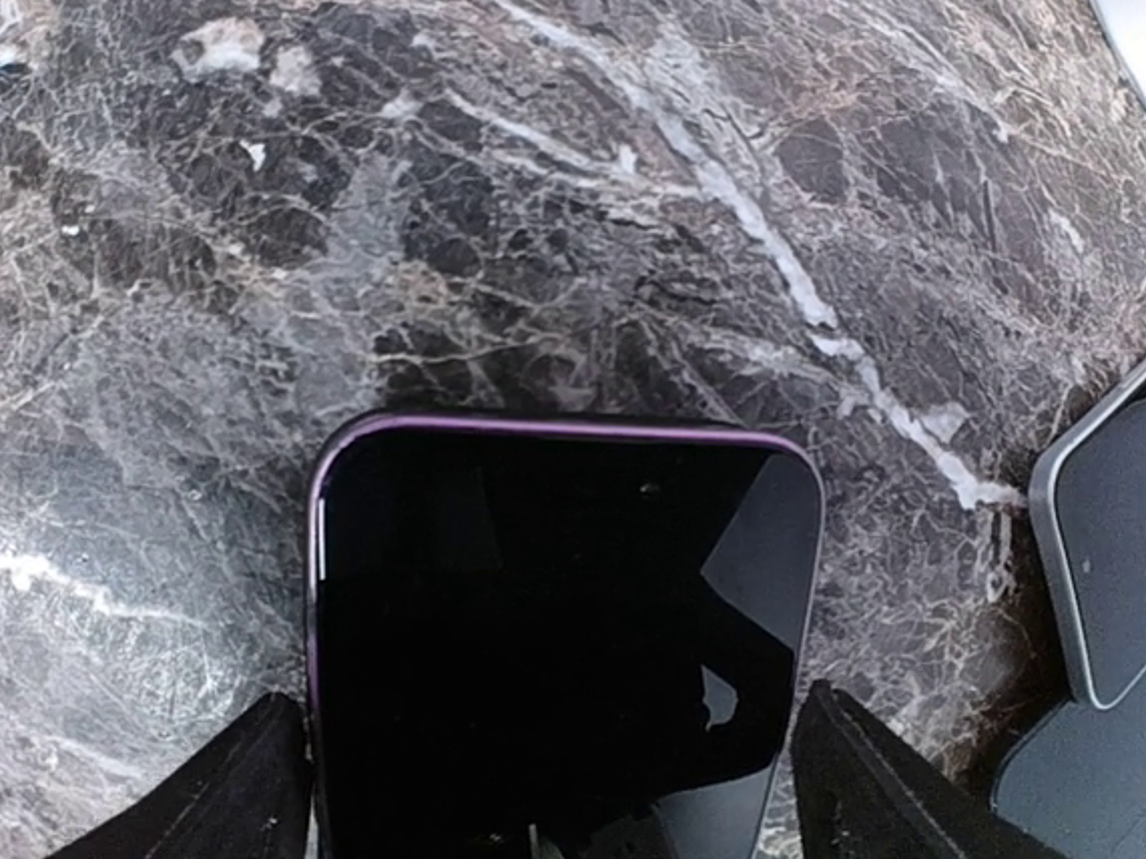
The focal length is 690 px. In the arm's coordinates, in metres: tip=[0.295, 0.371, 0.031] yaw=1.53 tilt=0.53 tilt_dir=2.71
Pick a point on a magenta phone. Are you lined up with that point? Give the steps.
Magenta phone: pixel (558, 607)
Spot straight below the gripper: (553, 736)
Offset right in the image ≈ 0.000 m
Offset up in the image ≈ 0.022 m
Image right, in the arm's axes = (cos(yaw), sin(yaw)) = (cos(1.53), sin(1.53)) = (0.041, 0.999)
Image up, in the arm's axes = (-sin(yaw), cos(yaw)) = (-0.999, 0.041)
Move = offset right × image right + offset up × image up = 0.000 × (0.041, 0.999) + 0.022 × (-0.999, 0.041) = (-0.022, 0.001) m
New position = tip + move = (0.295, 0.371) + (-0.022, 0.001) = (0.273, 0.372) m
Distance to move = √((-0.022)² + 0.001²) = 0.022 m
Lined up (within 0.02 m)? 0.022 ≥ 0.02, so no
